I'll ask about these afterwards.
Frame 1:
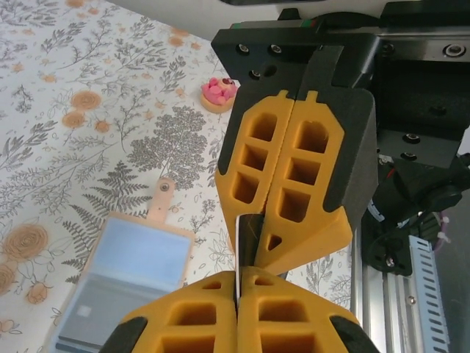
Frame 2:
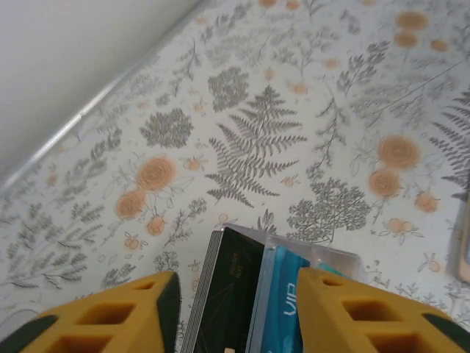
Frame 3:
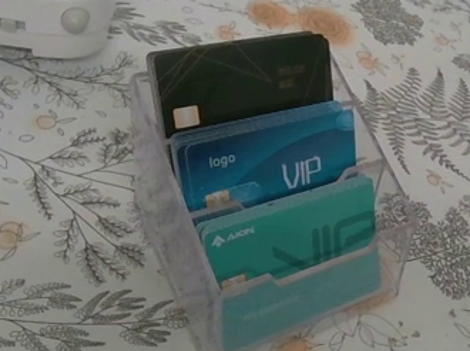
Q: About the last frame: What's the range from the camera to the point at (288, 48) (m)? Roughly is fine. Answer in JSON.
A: {"result_m": 0.26}
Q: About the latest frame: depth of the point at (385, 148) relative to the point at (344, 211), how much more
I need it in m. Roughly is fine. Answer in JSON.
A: {"result_m": 0.09}
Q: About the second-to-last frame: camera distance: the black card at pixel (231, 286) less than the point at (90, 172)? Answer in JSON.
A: {"result": true}
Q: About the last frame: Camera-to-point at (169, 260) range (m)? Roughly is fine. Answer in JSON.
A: {"result_m": 0.25}
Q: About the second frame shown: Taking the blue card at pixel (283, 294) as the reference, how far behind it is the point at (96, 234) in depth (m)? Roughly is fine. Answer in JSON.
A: {"result_m": 0.09}
